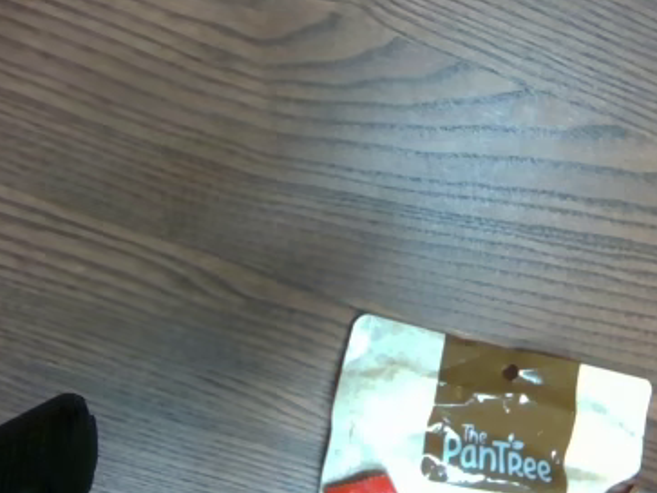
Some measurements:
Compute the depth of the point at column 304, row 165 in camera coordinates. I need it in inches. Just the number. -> 10.6
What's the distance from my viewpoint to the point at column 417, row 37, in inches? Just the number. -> 10.2
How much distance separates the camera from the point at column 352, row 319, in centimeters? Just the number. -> 27.8
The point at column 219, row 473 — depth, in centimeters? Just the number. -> 28.9
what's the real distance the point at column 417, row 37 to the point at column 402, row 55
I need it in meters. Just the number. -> 0.011
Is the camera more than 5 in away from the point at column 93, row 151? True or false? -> true
